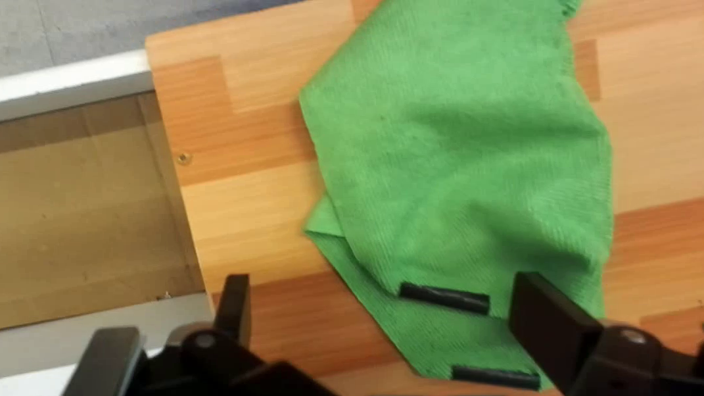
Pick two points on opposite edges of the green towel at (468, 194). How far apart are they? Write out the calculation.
Physical span ~ 13.8 cm
Opposite edges: (321, 198), (611, 192)
Span in pixels = sqrt((611 - 321)**2 + (198 - 192)**2) = 290 px
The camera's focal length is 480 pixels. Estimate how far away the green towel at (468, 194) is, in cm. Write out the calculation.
Distance from the camera = focal length * physical span / span in pixels = 480 * 13.8 / 290 = 22.8 cm
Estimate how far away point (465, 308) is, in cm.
25.8
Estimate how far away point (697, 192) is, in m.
0.259
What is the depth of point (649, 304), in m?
0.270
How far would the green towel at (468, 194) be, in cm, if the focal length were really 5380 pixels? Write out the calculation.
Distance from the camera = focal length * physical span / span in pixels = 5380 * 13.8 / 290 = 256.0 cm
